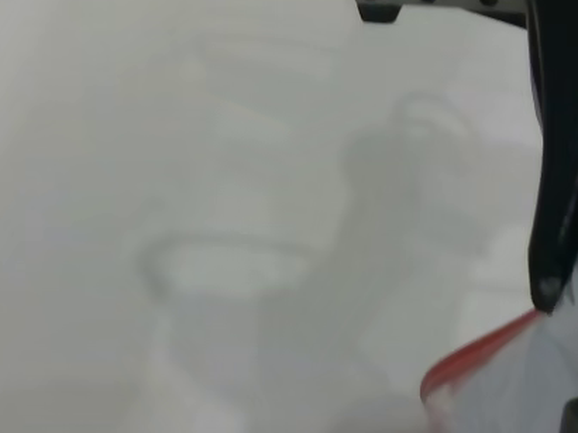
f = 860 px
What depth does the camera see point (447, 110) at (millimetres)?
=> 462mm.
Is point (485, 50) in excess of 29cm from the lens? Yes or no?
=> Yes.
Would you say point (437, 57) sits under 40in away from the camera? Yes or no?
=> Yes.
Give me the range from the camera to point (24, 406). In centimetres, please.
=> 30.3cm.
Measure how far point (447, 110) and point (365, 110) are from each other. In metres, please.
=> 0.044m.
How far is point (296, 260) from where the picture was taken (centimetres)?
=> 39.1cm.
